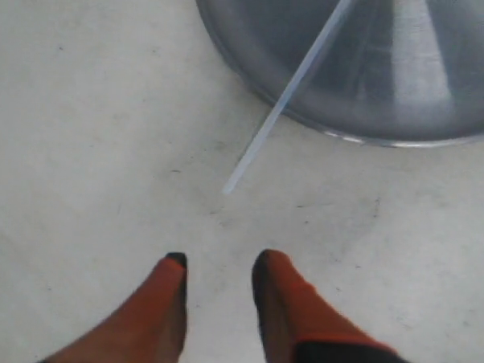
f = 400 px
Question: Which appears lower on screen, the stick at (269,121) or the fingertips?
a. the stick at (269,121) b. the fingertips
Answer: b.

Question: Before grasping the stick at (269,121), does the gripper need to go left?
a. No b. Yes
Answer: a.

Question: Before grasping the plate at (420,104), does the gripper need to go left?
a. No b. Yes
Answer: a.

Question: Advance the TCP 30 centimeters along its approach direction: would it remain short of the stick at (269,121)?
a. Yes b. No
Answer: b.

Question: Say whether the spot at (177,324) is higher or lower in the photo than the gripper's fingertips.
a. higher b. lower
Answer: b.

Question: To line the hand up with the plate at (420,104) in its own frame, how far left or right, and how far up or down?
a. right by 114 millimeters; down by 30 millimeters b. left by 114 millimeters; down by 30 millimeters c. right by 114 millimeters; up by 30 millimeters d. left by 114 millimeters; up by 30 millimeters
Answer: c.

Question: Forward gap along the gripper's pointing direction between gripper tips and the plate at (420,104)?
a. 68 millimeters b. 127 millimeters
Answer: b.

